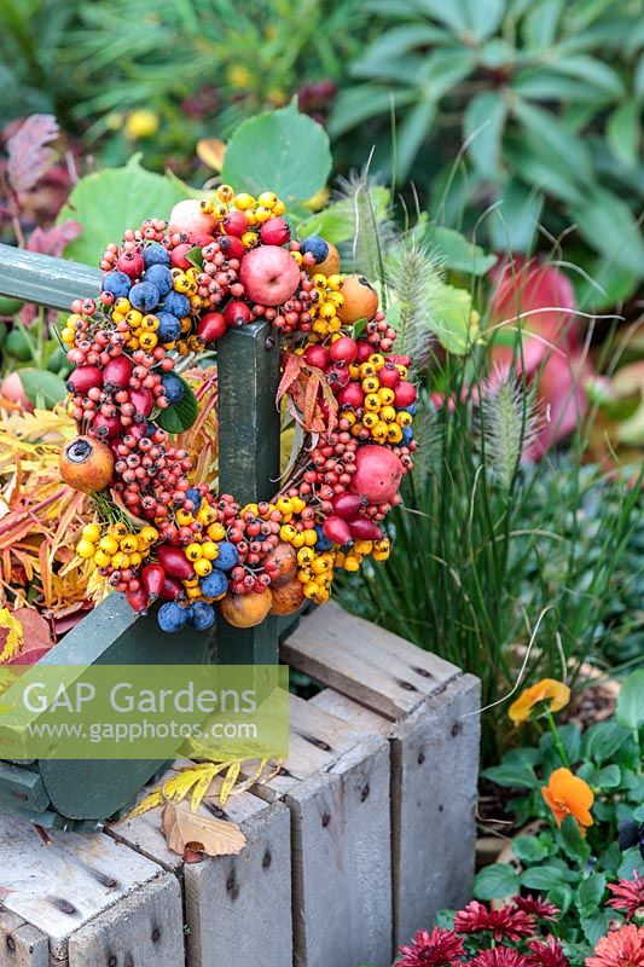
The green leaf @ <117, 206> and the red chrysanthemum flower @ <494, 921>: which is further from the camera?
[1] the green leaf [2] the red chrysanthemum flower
[1]
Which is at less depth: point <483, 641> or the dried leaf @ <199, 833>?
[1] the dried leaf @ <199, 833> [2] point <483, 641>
[1]
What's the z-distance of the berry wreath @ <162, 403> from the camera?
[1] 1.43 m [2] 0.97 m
[2]
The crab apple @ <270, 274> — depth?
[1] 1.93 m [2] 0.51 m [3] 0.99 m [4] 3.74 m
[3]
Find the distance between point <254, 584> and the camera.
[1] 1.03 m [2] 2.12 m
[1]
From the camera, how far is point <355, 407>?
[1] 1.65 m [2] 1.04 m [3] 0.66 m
[2]
